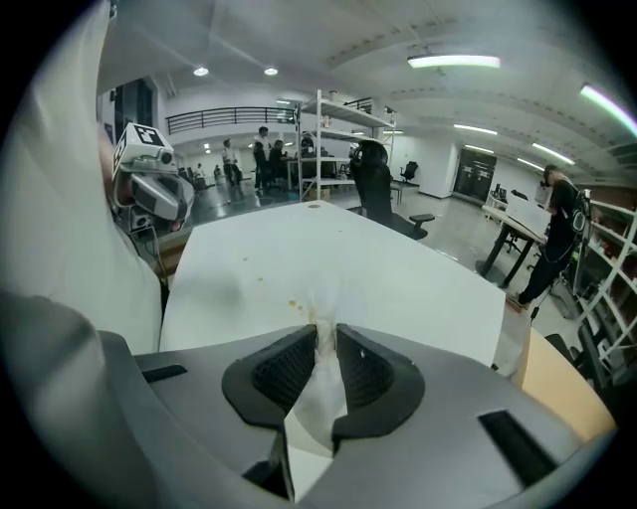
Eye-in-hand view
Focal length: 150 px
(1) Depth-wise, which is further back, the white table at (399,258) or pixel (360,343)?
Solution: the white table at (399,258)
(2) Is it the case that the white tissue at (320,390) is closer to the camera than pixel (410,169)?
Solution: yes
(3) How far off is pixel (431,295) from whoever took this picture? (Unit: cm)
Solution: 23.4 centimeters
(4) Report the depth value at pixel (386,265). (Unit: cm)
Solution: 30.9 centimeters
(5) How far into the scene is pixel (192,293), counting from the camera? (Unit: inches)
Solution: 9.0 inches
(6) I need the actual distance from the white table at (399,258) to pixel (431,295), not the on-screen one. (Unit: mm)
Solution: 117 millimeters
